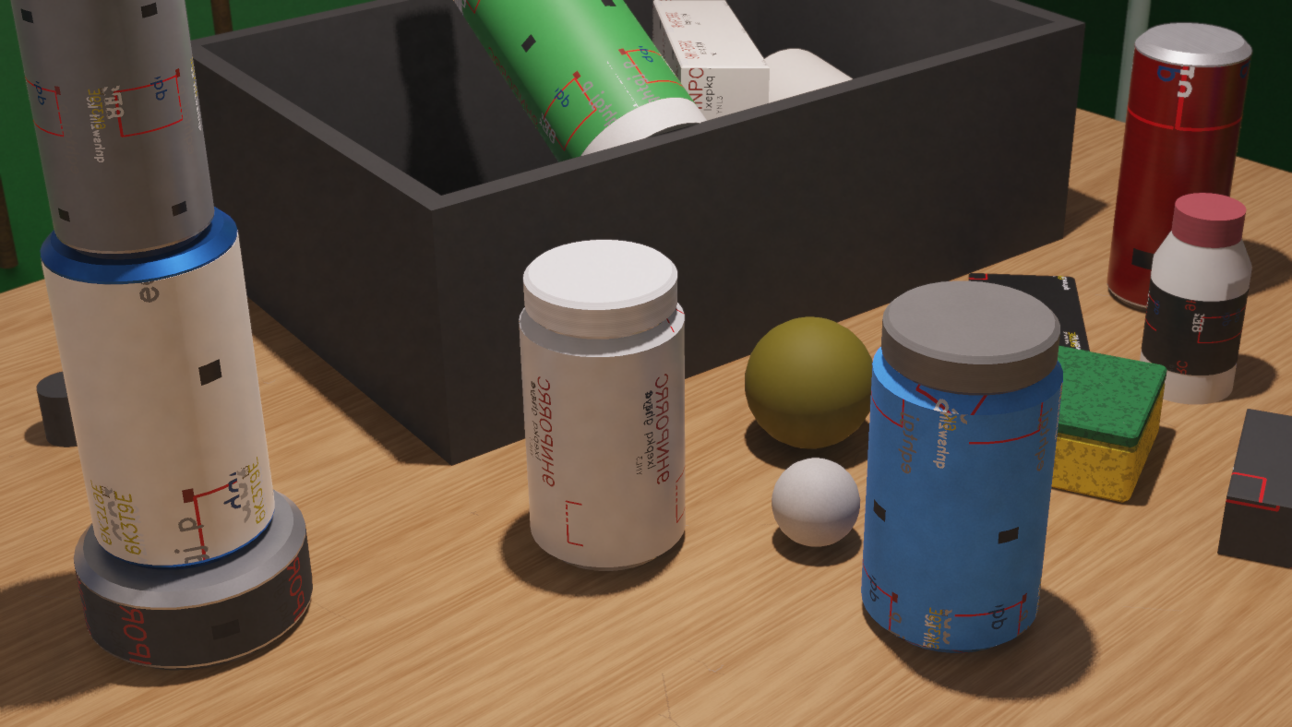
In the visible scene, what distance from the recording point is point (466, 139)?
1.02 meters

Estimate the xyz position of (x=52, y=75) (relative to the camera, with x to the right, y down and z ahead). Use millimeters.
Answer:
(-186, -90, 567)

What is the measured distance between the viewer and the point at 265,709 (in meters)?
0.64

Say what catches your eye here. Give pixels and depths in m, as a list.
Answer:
- box (711, 55): 0.879 m
- ball (816, 502): 0.701 m

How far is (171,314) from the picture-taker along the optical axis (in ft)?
1.98

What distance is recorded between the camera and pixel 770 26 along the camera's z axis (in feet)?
3.63

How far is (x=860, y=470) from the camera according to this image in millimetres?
771

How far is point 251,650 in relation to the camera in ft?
2.17

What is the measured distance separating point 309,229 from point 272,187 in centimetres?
3.7

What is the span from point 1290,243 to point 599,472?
470mm

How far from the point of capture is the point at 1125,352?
860 millimetres

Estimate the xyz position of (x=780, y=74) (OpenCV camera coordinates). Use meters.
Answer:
(0.073, -0.157, 0.981)

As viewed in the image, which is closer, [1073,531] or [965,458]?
[965,458]

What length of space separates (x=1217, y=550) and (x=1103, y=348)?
17.2 centimetres

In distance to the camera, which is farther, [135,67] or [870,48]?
[870,48]

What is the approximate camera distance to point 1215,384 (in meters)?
0.81

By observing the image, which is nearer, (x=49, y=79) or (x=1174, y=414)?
(x=49, y=79)

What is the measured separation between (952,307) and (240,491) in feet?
0.86
